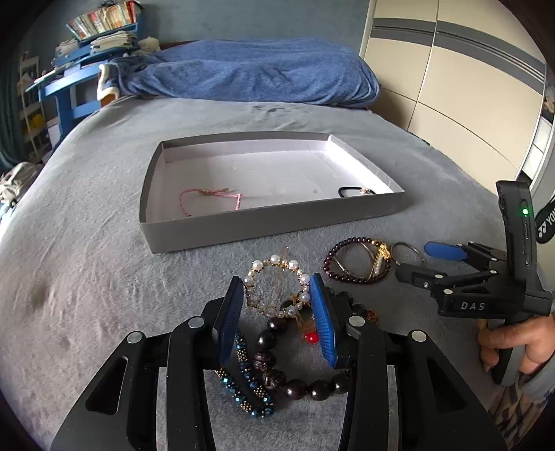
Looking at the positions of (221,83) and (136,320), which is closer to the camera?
(136,320)

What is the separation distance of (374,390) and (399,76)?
6.341 feet

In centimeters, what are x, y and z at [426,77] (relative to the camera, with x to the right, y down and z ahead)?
(105.4, -107.4, 94.2)

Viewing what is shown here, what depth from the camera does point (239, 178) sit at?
0.268 metres

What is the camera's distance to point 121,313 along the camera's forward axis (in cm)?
12.0

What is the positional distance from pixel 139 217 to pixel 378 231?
241mm

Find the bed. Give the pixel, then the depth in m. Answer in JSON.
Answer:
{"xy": [104, 278], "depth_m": 0.137}

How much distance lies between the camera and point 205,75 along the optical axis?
726 millimetres

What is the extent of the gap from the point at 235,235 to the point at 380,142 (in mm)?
557

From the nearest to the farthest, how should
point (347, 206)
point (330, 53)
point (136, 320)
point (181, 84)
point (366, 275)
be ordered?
1. point (136, 320)
2. point (366, 275)
3. point (347, 206)
4. point (181, 84)
5. point (330, 53)

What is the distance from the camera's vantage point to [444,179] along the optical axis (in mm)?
425

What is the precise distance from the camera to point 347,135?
1.716 feet

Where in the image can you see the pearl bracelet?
(276, 288)

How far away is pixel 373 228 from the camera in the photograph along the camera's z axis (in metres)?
0.233

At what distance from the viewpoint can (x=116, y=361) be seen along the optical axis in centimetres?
4.7

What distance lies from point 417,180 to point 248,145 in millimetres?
352

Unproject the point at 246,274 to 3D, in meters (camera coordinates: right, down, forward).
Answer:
(-0.025, 0.036, 0.166)

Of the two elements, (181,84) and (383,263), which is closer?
(383,263)

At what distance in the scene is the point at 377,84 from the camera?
854mm
